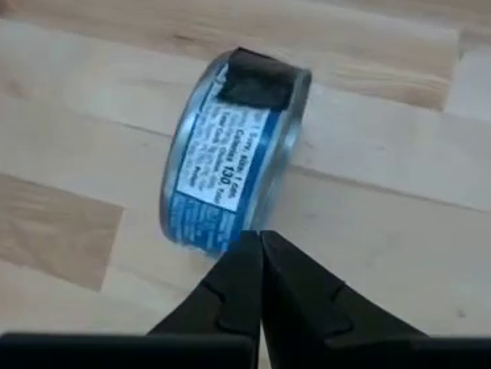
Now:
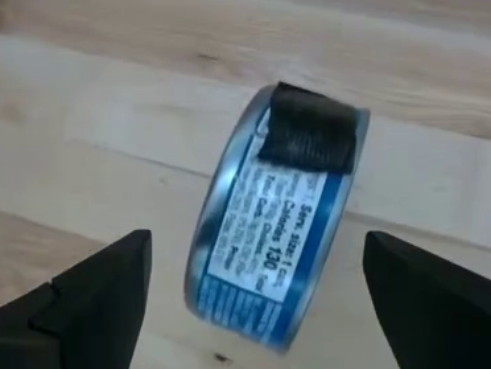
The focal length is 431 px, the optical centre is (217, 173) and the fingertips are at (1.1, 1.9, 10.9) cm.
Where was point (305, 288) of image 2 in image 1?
[252, 199]
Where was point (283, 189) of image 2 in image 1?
[235, 121]
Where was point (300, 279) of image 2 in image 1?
[248, 191]
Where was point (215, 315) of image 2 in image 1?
[184, 230]
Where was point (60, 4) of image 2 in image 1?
out of view
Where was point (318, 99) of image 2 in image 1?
[268, 60]
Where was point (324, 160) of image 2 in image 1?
[267, 99]
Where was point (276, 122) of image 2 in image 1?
[232, 72]
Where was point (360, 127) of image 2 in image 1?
[300, 81]
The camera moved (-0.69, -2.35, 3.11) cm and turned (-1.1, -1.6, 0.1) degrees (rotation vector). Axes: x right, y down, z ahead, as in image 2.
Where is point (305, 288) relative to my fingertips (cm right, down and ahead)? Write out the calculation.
Same point in image 1: (252, 199)
Lens distortion: small
Corrected for the turn = (252, 199) rotated by (1.1, 1.6, -0.1) degrees = (264, 191)
Parallax in y = 191 - 288 = -97 px
Pixels from centre = 191 - 173 = 18 px
Depth = (focal length × move down - pixels from centre × move ahead) / parallax = (431 × (-2.35) - 18 × 3.11) / (-97) = (-1012.85 - 55.98) / (-97) = -1068.83 / (-97) = 11.0 cm
Right of the camera = (x - centre x) × depth / focal length = (305 - 217) × 11.0 / 431 = 2.2 cm
Down from the camera = (y - centre y) × depth / focal length = (288 - 173) × 11.0 / 431 = 2.9 cm
Offset = (right, down, depth) - fingertips = (2.2, 2.9, 11.0) - (1.1, 1.9, 10.9) = (1.1, 1.0, 0.1) cm
Would the fingertips close on that exact spot? maybe
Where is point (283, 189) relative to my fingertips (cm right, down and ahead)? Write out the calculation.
Same point in image 1: (235, 121)
Lens distortion: small
Corrected for the turn = (235, 121) rotated by (1.1, 1.6, -0.1) degrees = (247, 112)
Parallax in y = 112 - 189 = -77 px
Pixels from centre = 112 - 173 = -61 px
Depth = (focal length × move down - pixels from centre × move ahead) / parallax = (431 × (-2.35) - (-61) × 3.11) / (-77) = (-1012.85 - (-189.71)) / (-77) = -823.14 / (-77) = 10.7 cm
Right of the camera = (x - centre x) × depth / focal length = (283 - 217) × 10.7 / 431 = 1.6 cm
Down from the camera = (y - centre y) × depth / focal length = (189 - 173) × 10.7 / 431 = 0.4 cm
Offset = (right, down, depth) - fingertips = (1.6, 0.4, 10.7) - (1.1, 1.9, 10.9) = (0.5, -1.5, -0.2) cm
Would the fingertips close on that exact spot? maybe
